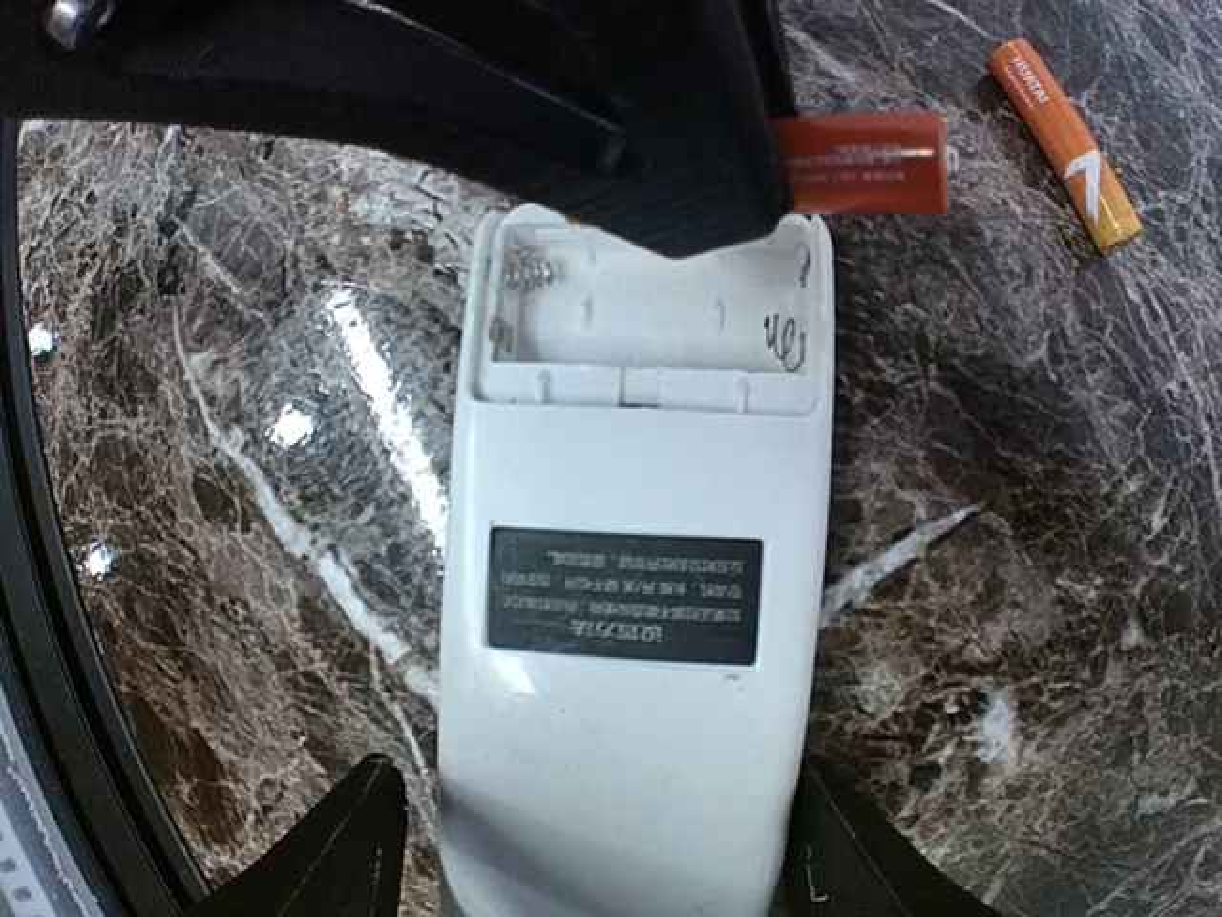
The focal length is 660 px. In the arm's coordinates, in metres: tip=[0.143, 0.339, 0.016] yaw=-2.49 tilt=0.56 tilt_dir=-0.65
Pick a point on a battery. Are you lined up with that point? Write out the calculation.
Battery: at (1093, 186)
Spot straight below the gripper: (595, 792)
Gap right in the image ≈ 0.090 m
Gap up in the image ≈ 0.098 m
Image right, in the arm's axes = (cos(yaw), sin(yaw)) = (cos(-2.49), sin(-2.49)) = (-0.795, -0.606)
Image up, in the arm's axes = (-sin(yaw), cos(yaw)) = (0.606, -0.795)
Move = gap right · image right + gap up · image up = 0.090 · (-0.795, -0.606) + 0.098 · (0.606, -0.795) = (-0.012, -0.132) m
Goal = tip + move = (0.143, 0.339) + (-0.012, -0.132) = (0.131, 0.207) m
Distance to move = √((-0.012)² + (-0.132)²) = 0.133 m
Lined up (within 0.02 m)? 0.133 ≥ 0.02, so no
